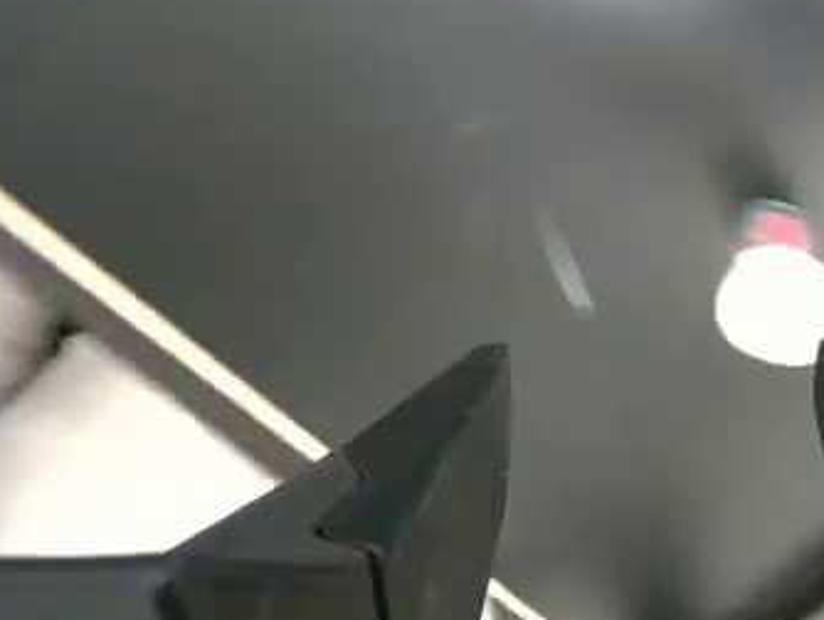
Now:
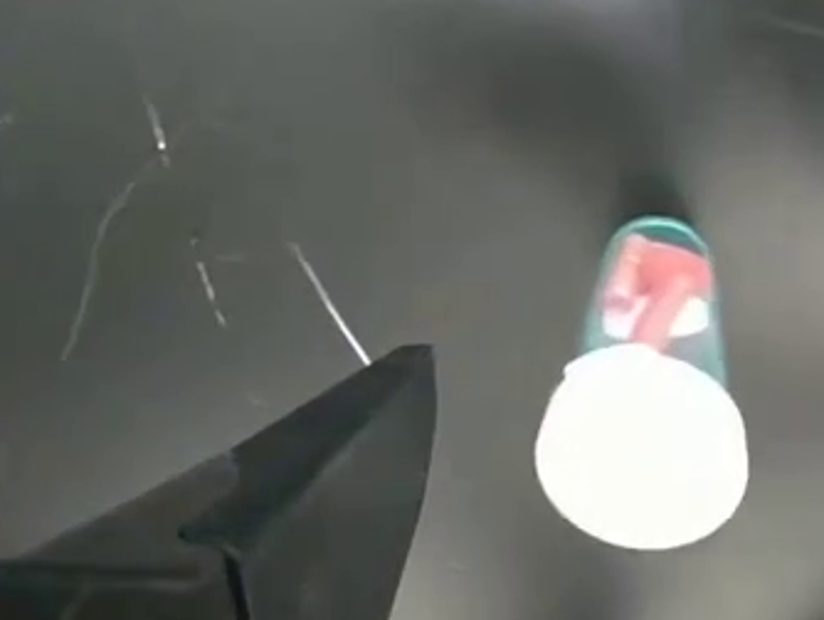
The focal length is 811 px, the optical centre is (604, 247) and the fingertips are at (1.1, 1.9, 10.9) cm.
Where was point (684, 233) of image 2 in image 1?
[787, 208]
